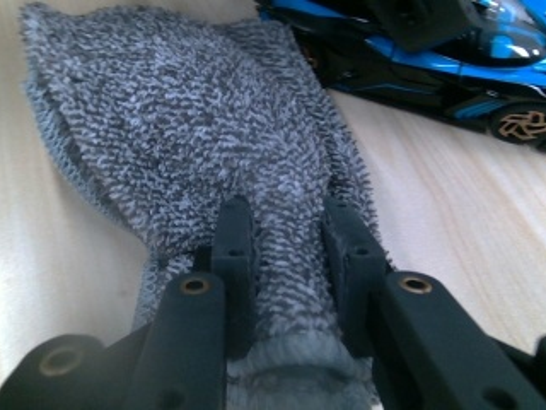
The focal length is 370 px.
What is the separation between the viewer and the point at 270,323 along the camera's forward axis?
7.1cm

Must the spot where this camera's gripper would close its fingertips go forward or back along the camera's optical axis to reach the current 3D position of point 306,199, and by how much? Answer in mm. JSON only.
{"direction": "back", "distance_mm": 22}

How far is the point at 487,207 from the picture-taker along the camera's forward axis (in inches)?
5.65

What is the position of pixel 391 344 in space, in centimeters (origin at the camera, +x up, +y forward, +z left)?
(-2.3, 6.3, -2.0)

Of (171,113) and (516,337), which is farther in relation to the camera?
(516,337)

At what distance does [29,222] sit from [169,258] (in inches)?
2.98

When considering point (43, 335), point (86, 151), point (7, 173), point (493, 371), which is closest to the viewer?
point (493, 371)

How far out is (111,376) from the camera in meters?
0.05

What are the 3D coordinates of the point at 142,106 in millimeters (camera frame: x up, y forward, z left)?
(26, 94, 34)

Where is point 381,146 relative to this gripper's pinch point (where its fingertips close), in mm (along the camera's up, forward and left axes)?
(30, 39, -41)

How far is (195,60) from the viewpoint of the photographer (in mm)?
105

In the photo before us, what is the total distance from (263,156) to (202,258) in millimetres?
30

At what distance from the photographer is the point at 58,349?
0.05m

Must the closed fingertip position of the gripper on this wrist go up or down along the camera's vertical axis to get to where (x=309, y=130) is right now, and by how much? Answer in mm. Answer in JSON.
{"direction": "up", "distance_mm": 27}

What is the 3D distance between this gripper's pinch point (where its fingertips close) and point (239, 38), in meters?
0.07

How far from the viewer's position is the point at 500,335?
0.410ft

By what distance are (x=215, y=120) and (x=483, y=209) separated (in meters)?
0.11

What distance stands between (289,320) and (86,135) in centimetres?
6.7

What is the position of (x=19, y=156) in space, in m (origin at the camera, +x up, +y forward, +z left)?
(0.019, 0.140, 0.100)

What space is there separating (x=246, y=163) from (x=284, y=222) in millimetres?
19

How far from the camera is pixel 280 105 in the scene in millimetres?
107

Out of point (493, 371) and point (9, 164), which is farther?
point (9, 164)

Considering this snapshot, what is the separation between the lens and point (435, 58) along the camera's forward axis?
140 millimetres

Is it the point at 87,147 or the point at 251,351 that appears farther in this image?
the point at 87,147

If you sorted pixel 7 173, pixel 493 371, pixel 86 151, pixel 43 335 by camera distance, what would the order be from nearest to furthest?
1. pixel 493 371
2. pixel 86 151
3. pixel 43 335
4. pixel 7 173

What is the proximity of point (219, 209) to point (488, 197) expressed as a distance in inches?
4.37

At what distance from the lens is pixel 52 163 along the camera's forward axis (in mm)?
139
